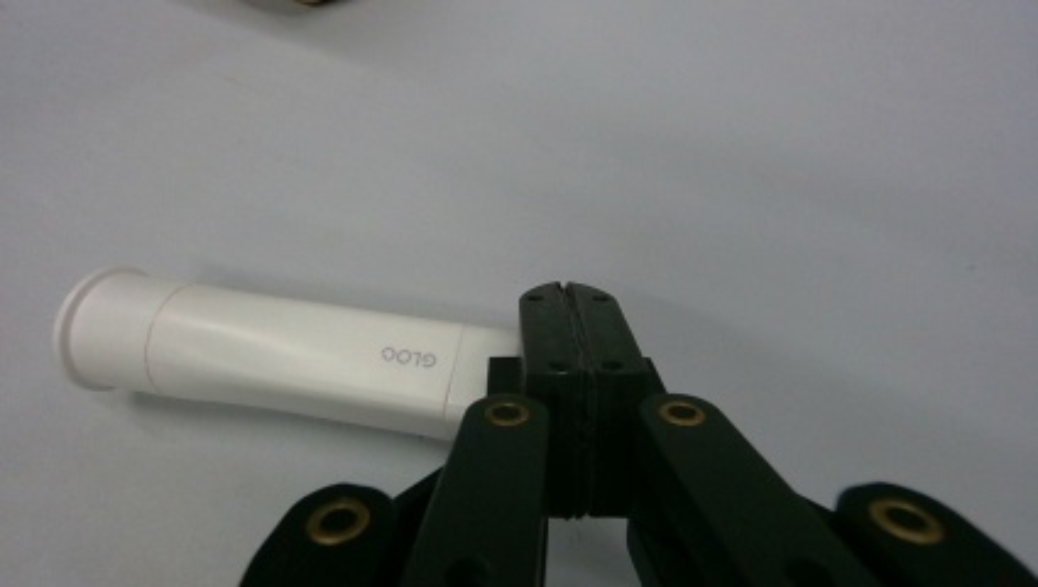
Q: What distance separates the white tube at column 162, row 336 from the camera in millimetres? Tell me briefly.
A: Maybe 102 millimetres.
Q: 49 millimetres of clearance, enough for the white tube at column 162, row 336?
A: yep
